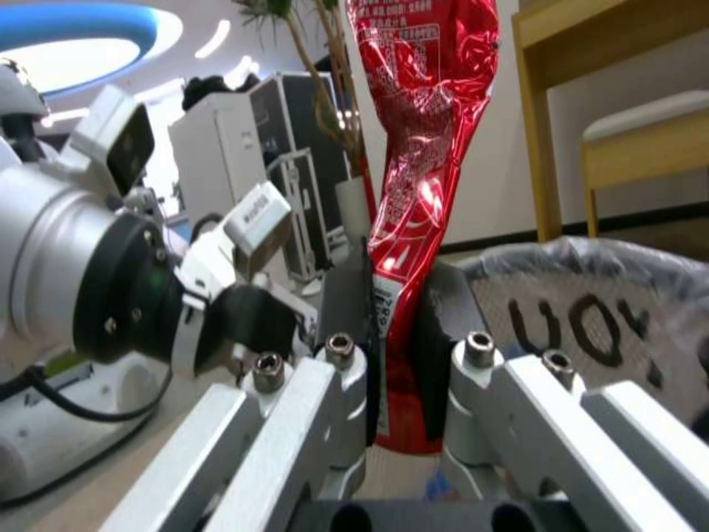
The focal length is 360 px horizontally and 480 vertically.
At what distance from the camera does the surface at x=478, y=209 appear in cm? Reply in plain English.
Along the camera's viewing axis, the surface at x=478, y=209 is 208 cm out.

Checking: how far is the surface at x=565, y=219 from my camera right now in cm? Reply in plain English.
Seen from the camera, the surface at x=565, y=219 lies at a depth of 178 cm.

Is it more than 620 cm from the camera to the surface at x=264, y=115? (Y/N)
N.

distance the surface at x=654, y=44 and the surface at x=565, y=219
[cm] Reply in plain English.
A straight line from the surface at x=654, y=44 to the surface at x=565, y=219 would be 62 cm long.

